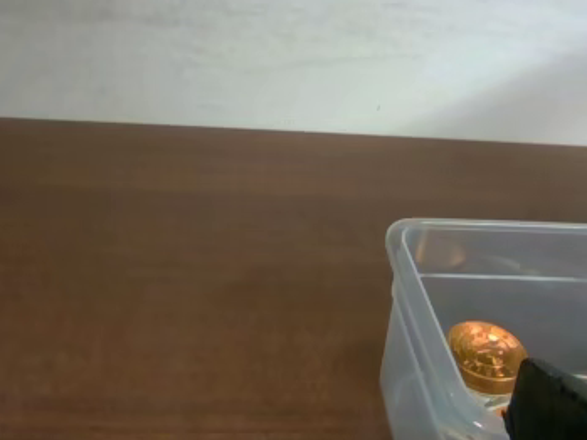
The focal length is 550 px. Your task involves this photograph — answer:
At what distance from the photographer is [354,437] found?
11.41 inches

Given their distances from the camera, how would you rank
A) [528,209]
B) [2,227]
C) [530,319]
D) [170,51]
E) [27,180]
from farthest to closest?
[170,51] > [528,209] > [27,180] > [2,227] > [530,319]

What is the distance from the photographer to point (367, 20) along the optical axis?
0.560m

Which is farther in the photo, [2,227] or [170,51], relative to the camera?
[170,51]

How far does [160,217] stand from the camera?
447 millimetres

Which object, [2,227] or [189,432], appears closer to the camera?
[189,432]

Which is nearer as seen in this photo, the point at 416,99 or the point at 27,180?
the point at 27,180

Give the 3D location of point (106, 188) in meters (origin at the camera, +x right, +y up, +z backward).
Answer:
(-0.167, 0.028, -0.476)

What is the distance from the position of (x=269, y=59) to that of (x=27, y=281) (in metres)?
0.337

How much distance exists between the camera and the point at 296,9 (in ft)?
1.800

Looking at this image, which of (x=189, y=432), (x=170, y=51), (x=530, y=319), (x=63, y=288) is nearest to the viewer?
(x=189, y=432)

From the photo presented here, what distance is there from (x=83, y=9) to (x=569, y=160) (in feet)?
1.772

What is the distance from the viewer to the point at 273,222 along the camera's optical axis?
455 mm

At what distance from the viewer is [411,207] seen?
497 millimetres

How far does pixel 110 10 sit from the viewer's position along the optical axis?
53.5 centimetres

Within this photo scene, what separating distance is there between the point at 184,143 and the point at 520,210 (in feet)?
1.090

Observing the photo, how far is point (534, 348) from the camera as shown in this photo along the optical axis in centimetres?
32.3

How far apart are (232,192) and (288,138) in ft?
0.448

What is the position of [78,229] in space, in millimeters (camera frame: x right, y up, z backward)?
(-171, -7, -422)

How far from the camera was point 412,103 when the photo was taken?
24.06 inches

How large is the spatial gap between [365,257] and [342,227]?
4.2cm

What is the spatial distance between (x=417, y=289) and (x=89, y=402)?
18.2 cm

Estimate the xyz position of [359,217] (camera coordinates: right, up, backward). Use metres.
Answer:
(0.055, 0.003, -0.475)
